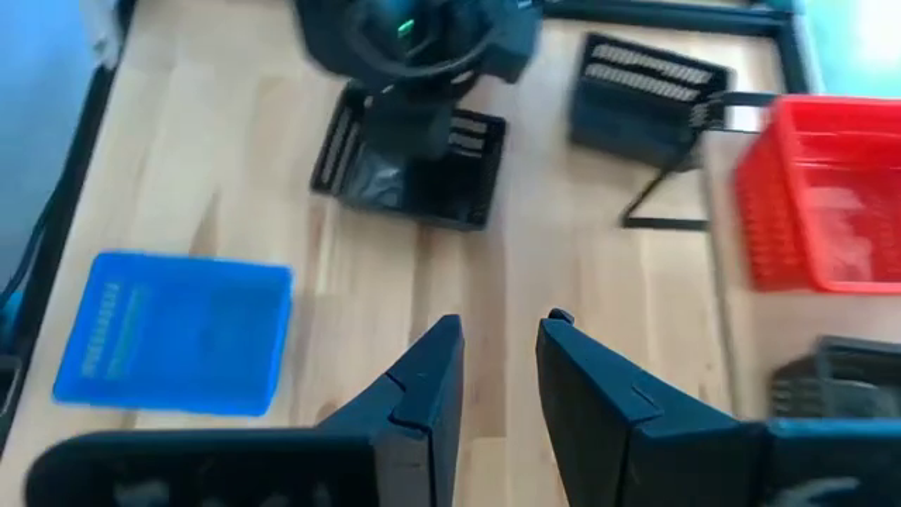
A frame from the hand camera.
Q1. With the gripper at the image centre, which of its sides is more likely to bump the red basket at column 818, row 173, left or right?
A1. right

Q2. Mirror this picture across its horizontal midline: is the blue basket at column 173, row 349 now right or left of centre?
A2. left

